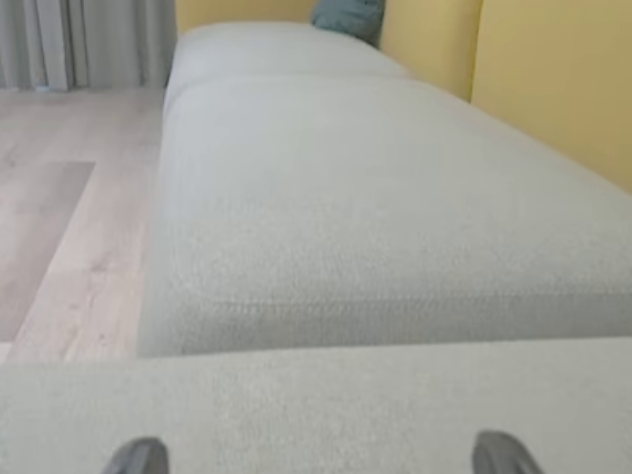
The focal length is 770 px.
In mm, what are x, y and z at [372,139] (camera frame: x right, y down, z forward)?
(72, -120, 1036)

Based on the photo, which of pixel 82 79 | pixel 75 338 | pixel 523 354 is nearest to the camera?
pixel 523 354

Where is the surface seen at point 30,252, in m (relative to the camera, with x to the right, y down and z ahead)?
(-0.615, 0.035, 1.686)

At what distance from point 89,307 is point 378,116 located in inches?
24.98

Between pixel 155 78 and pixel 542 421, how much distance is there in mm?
3605

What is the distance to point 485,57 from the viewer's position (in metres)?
1.612

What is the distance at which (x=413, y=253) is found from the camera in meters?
0.685

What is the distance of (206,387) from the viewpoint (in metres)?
0.413

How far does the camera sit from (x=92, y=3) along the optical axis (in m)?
3.667

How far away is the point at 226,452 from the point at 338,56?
1.732m

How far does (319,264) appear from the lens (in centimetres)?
66.6

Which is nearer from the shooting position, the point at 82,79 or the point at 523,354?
the point at 523,354

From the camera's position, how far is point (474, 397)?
40.2 centimetres

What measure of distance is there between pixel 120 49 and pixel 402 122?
2824 millimetres

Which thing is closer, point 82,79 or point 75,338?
point 75,338

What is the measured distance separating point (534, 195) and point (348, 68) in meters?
1.017

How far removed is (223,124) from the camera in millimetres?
1158

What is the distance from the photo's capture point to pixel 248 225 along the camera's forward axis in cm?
73.3

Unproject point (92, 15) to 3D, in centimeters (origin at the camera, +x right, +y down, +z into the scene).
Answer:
(-99.7, -97.0, 368.2)

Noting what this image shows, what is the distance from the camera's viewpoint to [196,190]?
874mm

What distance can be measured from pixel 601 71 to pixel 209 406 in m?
0.917

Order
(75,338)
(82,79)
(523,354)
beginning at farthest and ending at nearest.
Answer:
(82,79)
(75,338)
(523,354)
